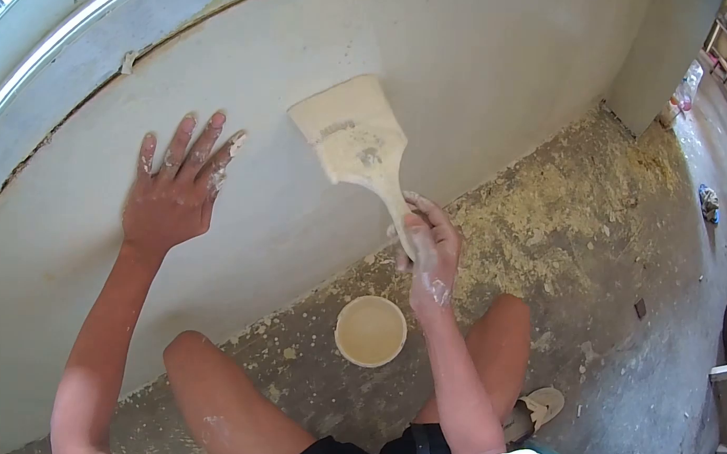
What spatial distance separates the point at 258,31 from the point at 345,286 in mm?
684

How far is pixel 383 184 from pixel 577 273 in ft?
2.681

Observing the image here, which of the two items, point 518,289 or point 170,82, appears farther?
point 518,289

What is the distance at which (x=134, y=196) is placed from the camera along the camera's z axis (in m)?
0.248

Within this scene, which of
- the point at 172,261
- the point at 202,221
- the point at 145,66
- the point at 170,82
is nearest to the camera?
the point at 145,66

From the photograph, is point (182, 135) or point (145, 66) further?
point (182, 135)

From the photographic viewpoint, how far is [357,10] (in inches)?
10.02

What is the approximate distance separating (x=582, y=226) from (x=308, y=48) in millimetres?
980

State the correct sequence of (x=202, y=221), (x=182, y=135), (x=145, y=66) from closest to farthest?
(x=145, y=66), (x=182, y=135), (x=202, y=221)

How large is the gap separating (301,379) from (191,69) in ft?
2.389

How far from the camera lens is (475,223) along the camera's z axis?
0.873m

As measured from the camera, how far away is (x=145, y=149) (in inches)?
8.86

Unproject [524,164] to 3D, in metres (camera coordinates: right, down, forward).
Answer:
(0.531, -0.207, 0.949)

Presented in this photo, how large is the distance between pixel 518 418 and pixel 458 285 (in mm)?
398

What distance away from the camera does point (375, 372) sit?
0.737 m

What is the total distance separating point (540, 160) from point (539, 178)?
0.257 feet

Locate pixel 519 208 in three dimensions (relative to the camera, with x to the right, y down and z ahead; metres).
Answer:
(0.469, -0.060, 0.886)

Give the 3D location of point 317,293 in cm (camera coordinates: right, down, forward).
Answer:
(-11.8, 17.2, 81.2)

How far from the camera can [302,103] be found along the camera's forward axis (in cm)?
30.4

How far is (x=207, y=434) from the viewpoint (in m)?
0.366

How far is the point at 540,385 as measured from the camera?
0.695 m

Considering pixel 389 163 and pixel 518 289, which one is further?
pixel 518 289

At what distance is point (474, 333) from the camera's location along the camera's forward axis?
0.545 m
